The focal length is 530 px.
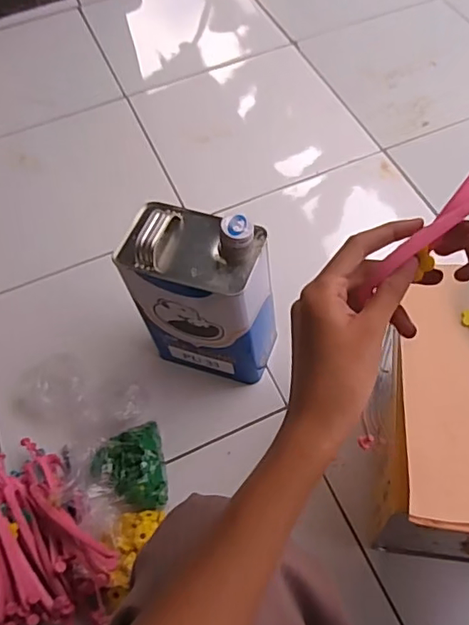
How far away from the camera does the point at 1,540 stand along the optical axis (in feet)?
2.027

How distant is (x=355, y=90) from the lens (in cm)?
108.5

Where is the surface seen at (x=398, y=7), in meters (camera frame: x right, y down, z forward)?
(0.399, -0.723, 1.267)

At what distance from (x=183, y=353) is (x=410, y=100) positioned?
2.295 ft

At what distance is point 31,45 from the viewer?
1.285 meters

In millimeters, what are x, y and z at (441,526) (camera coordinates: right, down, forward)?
(177, 182, 428)

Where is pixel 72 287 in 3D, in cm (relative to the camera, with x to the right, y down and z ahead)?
(-26.2, -3.8, 91.2)

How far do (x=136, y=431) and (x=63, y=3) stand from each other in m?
1.112

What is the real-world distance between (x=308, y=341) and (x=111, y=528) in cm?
47.3

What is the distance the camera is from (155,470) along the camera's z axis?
27.32 inches

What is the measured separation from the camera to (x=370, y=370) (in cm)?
28.1

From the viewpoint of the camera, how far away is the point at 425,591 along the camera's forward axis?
1.996 feet

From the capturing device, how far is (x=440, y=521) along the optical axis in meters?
0.430

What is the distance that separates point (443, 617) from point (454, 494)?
0.258m

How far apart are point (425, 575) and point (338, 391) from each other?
18.69 inches

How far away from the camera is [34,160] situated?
107.0 cm

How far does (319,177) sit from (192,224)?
15.98 inches

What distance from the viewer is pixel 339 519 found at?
675mm
